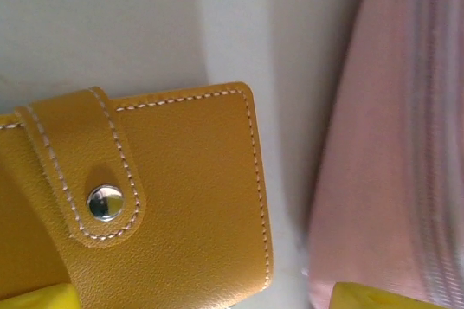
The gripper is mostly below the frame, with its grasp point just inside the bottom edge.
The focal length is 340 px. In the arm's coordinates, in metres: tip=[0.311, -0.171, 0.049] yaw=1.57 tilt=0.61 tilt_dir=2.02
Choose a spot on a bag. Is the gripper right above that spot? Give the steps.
Bag: pixel (389, 140)
Where the gripper would land: (183, 283)
Error right in the image ≈ 0.072 m
Error up in the image ≈ 0.039 m
Image right, in the arm's axes = (cos(yaw), sin(yaw)) = (cos(1.57), sin(1.57)) = (0.001, 1.000)
Image up, in the arm's axes = (-sin(yaw), cos(yaw)) = (-1.000, 0.001)
Move = error right × image right + error up × image up = 0.072 × (0.001, 1.000) + 0.039 × (-1.000, 0.001) = (-0.039, 0.072) m
Goal = tip + move = (0.311, -0.171) + (-0.039, 0.072) = (0.272, -0.099) m
Distance to move = √((-0.039)² + 0.072²) = 0.082 m
Lined up (within 0.02 m)? 0.082 ≥ 0.02, so no
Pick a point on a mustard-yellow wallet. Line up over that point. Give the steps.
Mustard-yellow wallet: pixel (181, 192)
Where the gripper would land: (183, 283)
Error right in the image ≈ 0.001 m
Error up in the image ≈ 0.027 m
Image right, in the arm's axes = (cos(yaw), sin(yaw)) = (cos(1.57), sin(1.57)) = (0.001, 1.000)
Image up, in the arm's axes = (-sin(yaw), cos(yaw)) = (-1.000, 0.001)
Move = error right × image right + error up × image up = 0.001 × (0.001, 1.000) + 0.027 × (-1.000, 0.001) = (-0.027, 0.001) m
Goal = tip + move = (0.311, -0.171) + (-0.027, 0.001) = (0.284, -0.170) m
Distance to move = √((-0.027)² + 0.001²) = 0.027 m
Already lined up (within 0.02 m)? 0.027 ≥ 0.02, so no
